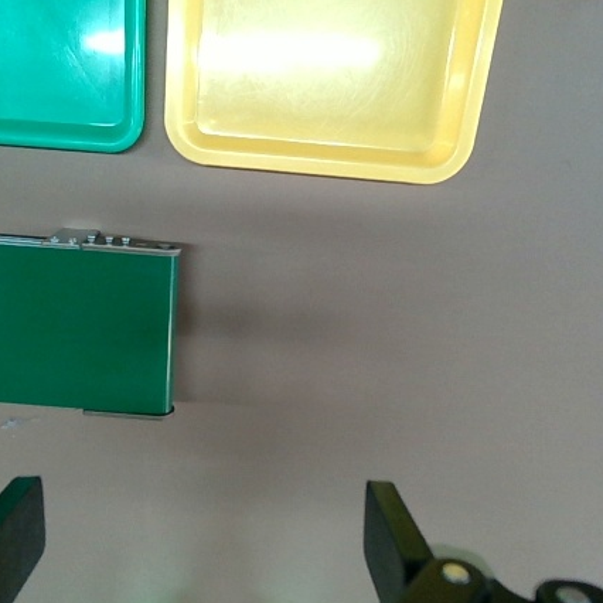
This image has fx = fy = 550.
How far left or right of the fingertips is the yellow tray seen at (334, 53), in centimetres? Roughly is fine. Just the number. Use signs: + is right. 9
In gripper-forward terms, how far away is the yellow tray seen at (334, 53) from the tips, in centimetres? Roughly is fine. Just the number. 33
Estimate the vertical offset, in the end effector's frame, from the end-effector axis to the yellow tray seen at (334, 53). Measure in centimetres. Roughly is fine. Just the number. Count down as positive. -23
